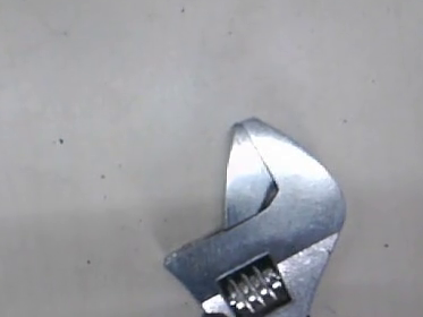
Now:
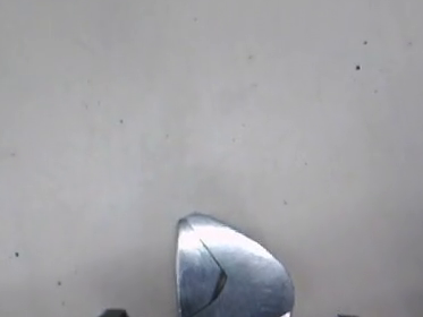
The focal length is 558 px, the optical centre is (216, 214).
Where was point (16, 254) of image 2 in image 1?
[60, 140]
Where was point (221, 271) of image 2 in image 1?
[273, 182]
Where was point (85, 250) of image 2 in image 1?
[132, 145]
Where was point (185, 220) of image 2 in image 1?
[241, 125]
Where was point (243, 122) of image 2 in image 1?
[312, 26]
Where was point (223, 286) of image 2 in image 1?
[273, 199]
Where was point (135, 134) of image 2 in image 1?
[196, 26]
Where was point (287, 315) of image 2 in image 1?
[335, 235]
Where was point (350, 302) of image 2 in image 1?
[400, 230]
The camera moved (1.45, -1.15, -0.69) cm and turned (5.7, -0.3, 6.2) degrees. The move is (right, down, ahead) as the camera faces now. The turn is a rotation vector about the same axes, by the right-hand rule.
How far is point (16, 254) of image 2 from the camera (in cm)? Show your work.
Same point in image 1: (60, 140)
Lens distortion: small
Corrected for the turn = (60, 140) rotated by (-5.7, 0.3, -6.2) degrees = (60, 213)
Parallax in x = 60 - 16 = 44 px
Pixels from centre = 60 - 216 = -156 px
Depth = (focal length * move right - pixels from centre * move ahead) / parallax = (558 * 1.45 - (-156) * (-0.69)) / 44 = (809.1 - 107.64) / 44 = 701.46 / 44 = 15.9 cm
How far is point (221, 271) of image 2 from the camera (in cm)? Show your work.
Same point in image 1: (273, 182)
Lens distortion: small
Corrected for the turn = (273, 182) rotated by (-5.7, 0.3, -6.2) degrees = (275, 231)
Parallax in x = 275 - 221 = 54 px
Pixels from centre = 275 - 216 = 59 px
Depth = (focal length * move right - pixels from centre * move ahead) / parallax = (558 * 1.45 - 59 * (-0.69)) / 54 = (809.1 - (-40.71)) / 54 = 849.81 / 54 = 15.7 cm
